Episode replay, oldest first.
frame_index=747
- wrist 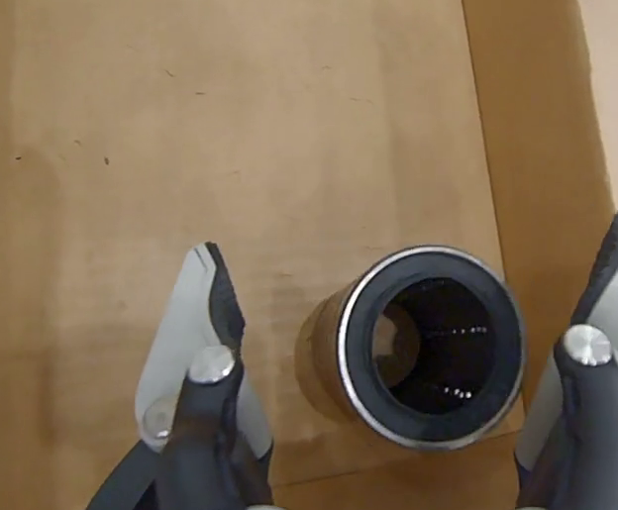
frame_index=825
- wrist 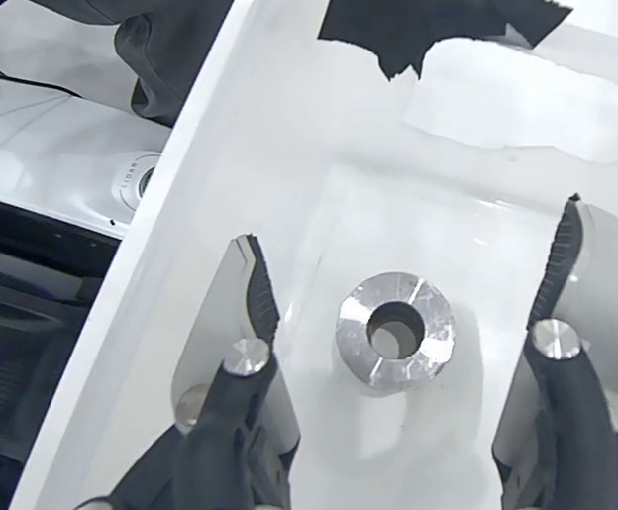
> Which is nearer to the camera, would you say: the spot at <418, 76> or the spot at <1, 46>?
spot at <418, 76>
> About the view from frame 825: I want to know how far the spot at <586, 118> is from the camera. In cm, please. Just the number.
13.8
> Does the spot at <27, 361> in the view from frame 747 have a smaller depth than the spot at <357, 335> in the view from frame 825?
Nope.
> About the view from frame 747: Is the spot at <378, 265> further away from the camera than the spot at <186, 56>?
Nope.
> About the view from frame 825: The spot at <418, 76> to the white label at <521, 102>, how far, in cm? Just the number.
3.5
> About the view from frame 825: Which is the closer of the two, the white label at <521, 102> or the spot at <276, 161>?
white label at <521, 102>
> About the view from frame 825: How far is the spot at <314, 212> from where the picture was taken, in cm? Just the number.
22.1
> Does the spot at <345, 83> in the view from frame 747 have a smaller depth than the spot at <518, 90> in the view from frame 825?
Nope.
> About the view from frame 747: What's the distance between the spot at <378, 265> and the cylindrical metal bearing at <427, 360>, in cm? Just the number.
7.4
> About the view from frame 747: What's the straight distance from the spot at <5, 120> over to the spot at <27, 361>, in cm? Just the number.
8.5
